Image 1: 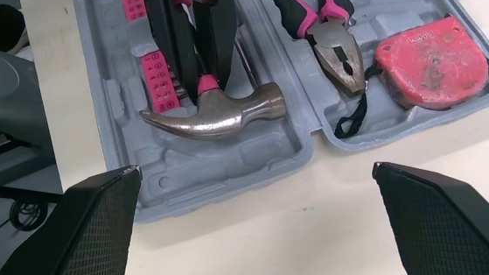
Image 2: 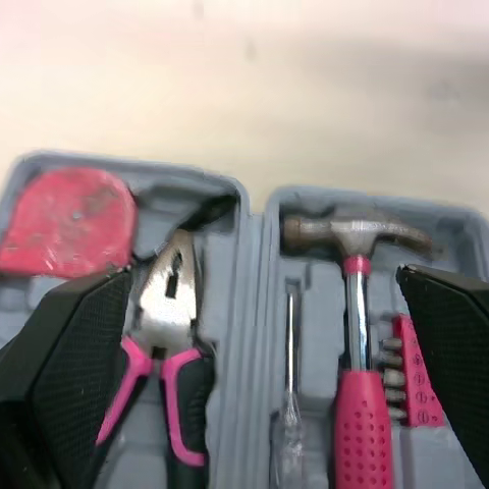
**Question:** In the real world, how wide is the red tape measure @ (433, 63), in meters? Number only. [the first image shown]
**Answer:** 0.059

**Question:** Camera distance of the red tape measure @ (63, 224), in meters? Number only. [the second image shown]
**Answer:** 0.189

